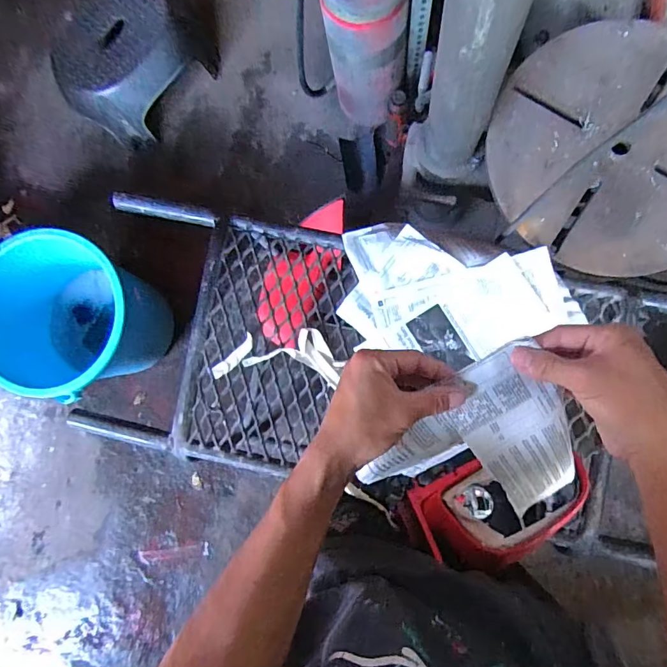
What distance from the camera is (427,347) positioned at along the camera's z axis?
2.233 ft

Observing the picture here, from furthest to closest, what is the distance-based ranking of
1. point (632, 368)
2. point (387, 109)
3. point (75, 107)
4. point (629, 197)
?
point (75, 107)
point (387, 109)
point (629, 197)
point (632, 368)

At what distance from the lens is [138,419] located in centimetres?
135.9

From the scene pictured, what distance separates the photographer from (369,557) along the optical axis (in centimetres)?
44.2

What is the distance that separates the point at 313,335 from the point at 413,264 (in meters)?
0.194

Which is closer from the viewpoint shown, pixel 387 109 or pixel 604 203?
pixel 604 203

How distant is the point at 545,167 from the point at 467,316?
267mm

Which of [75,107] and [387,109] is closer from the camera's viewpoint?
[387,109]

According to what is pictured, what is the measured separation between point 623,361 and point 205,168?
136.9 cm

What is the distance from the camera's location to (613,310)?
0.658 metres

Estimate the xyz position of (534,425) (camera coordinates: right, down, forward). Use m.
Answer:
(0.161, 0.073, 0.345)

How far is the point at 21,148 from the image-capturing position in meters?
1.484

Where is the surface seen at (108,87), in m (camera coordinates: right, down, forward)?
(-0.573, -0.628, 1.197)

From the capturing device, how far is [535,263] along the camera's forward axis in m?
0.666

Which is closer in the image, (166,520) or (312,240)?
(312,240)

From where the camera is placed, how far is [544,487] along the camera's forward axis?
0.382 meters

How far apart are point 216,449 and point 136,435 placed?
0.480ft

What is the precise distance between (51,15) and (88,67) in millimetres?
169

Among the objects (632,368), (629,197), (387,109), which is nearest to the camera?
(632,368)

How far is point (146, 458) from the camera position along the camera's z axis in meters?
1.314

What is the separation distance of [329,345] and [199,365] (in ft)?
0.696

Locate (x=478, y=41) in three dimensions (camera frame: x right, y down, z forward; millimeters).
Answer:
(157, -314, 485)

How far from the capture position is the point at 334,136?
130.1 cm
